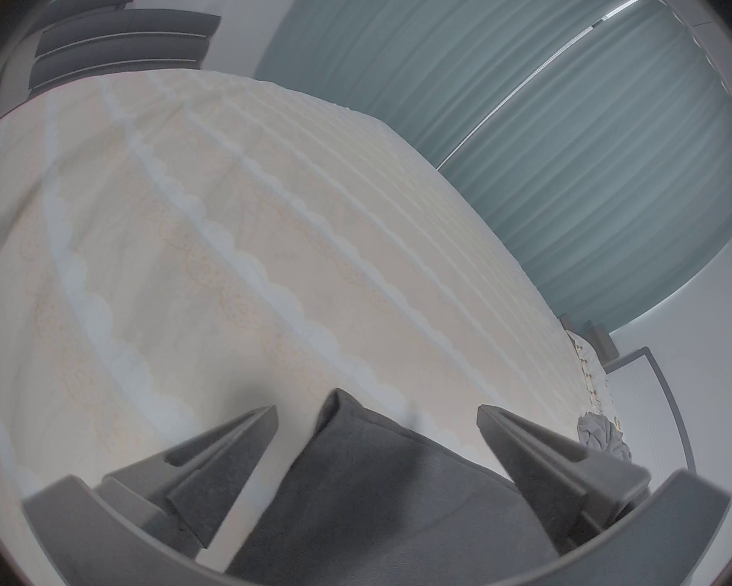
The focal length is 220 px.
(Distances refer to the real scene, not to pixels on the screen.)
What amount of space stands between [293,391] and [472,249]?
0.442 metres

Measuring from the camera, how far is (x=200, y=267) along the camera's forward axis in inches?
3.84

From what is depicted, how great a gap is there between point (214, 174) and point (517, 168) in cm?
137.4

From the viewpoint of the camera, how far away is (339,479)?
0.253 ft

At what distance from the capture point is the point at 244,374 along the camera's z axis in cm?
8.6

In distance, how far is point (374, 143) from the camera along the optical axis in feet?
1.554

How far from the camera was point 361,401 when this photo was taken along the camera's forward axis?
0.362ft

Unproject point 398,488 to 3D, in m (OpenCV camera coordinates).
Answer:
(0.015, 0.097, 0.086)

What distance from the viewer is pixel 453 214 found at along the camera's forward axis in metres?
0.512

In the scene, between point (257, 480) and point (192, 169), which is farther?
point (192, 169)

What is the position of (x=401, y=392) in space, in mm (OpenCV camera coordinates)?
(22, 62, 128)

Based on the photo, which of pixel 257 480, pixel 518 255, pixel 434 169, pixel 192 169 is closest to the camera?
pixel 257 480

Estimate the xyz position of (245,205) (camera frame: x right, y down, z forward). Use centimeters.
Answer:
(-8.4, -6.1, 13.7)

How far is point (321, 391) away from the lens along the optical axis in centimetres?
10.2

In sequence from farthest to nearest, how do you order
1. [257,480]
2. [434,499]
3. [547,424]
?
[547,424], [434,499], [257,480]

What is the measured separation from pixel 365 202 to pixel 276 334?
0.625 feet

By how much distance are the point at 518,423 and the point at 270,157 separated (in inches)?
10.43

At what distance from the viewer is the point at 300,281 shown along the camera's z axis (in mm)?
132

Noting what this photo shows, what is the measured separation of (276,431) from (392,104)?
1520 mm

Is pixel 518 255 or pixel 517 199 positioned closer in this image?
pixel 517 199

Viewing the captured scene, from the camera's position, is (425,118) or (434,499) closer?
(434,499)

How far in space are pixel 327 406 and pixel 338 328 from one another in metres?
0.046

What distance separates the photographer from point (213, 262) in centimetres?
10.3
